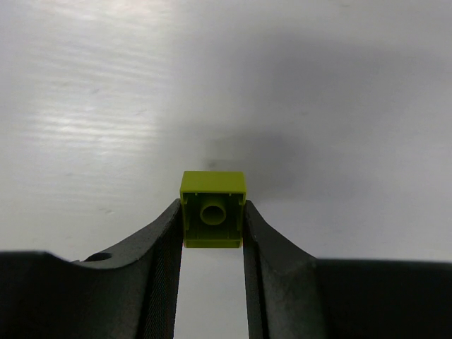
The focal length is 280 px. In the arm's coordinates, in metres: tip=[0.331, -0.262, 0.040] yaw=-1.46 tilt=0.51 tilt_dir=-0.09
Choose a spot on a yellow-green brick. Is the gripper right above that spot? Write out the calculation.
Yellow-green brick: at (213, 189)
Spot straight below the gripper: (214, 204)
Error right in the image ≈ -0.001 m
Error up in the image ≈ 0.016 m
Image right, in the arm's axes = (cos(yaw), sin(yaw)) = (cos(-1.46), sin(-1.46)) = (0.111, -0.994)
Image up, in the arm's axes = (-sin(yaw), cos(yaw)) = (0.994, 0.111)
Move = error right * image right + error up * image up = -0.001 * (0.111, -0.994) + 0.016 * (0.994, 0.111) = (0.016, 0.003) m
Goal = tip + move = (0.331, -0.262) + (0.016, 0.003) = (0.347, -0.259) m
Distance to move = sqrt(0.016^2 + 0.003^2) = 0.016 m
Lined up (within 0.02 m)? 0.016 < 0.02, so yes
